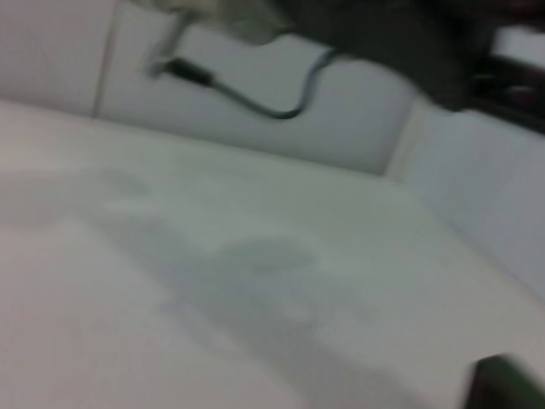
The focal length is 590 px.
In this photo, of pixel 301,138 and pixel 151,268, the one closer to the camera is pixel 151,268.
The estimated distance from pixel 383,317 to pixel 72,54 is 41.7 cm.
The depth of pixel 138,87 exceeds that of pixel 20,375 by 36.4 cm.
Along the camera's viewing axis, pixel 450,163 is 65.5 cm out.
